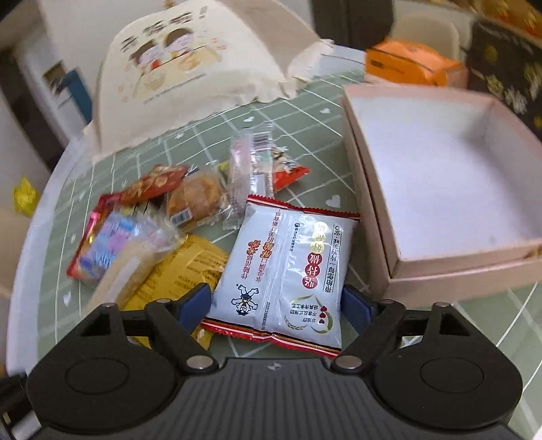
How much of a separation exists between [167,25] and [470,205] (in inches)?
20.48

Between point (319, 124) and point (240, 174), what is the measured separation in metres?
0.137

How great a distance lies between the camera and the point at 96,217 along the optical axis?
22.8 centimetres

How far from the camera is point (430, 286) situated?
0.112m

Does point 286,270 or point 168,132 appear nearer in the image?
point 286,270

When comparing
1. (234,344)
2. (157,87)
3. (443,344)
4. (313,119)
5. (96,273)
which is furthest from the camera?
(157,87)

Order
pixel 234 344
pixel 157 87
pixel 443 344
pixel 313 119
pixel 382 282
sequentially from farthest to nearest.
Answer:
pixel 157 87
pixel 313 119
pixel 234 344
pixel 382 282
pixel 443 344

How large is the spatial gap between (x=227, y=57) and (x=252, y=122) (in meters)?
0.144

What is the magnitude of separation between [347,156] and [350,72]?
0.281 metres

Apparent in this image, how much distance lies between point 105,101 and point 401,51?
1.637 feet

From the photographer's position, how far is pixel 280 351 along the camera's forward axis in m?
0.141

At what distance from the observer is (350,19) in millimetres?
1139

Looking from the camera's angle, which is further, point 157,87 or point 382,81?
point 157,87

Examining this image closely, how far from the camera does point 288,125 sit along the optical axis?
0.291 metres

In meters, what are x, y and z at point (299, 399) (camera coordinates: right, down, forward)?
(0.006, 0.036, 0.045)

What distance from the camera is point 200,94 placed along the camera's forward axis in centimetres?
35.3

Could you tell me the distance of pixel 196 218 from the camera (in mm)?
201

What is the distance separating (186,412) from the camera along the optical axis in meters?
0.039

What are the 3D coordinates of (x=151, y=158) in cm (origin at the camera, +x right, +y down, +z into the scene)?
(-16.6, -9.6, 30.7)

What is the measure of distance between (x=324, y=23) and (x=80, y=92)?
64.69 inches

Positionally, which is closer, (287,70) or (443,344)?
(443,344)

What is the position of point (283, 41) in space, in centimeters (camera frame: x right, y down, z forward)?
(2.0, -38.5, 41.7)

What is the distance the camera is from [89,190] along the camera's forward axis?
29.7 cm
